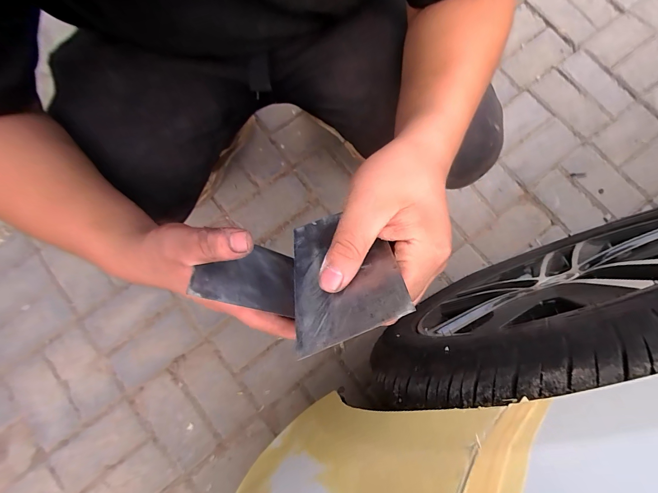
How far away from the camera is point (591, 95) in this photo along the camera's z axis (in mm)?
825

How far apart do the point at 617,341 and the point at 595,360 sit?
0.061ft

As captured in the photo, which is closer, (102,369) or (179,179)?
(179,179)

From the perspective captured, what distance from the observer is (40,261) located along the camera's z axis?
0.737m

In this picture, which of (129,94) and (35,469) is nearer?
(129,94)

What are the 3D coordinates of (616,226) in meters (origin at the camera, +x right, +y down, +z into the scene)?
(0.492, -0.034, 0.540)

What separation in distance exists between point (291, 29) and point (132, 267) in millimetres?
317

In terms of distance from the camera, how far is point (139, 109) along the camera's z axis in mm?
375

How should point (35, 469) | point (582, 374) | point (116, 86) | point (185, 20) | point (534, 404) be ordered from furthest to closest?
point (35, 469), point (116, 86), point (185, 20), point (582, 374), point (534, 404)

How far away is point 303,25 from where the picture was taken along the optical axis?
0.367m

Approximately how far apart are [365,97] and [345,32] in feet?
0.283

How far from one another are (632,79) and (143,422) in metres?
1.469

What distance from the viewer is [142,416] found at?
0.689 metres

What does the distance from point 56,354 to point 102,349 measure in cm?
9.7

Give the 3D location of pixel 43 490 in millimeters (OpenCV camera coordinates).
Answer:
(-614, 527, 678)

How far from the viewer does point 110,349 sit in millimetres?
701

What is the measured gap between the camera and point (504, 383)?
0.236 m

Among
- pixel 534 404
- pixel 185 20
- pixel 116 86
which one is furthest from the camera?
pixel 116 86

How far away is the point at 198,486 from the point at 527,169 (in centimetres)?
106.2

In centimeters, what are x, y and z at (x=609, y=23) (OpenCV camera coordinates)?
(77.6, -61.6, 87.0)

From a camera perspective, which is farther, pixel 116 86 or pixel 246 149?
pixel 246 149

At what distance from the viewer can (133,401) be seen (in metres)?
0.689

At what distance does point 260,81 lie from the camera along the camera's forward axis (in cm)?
44.6
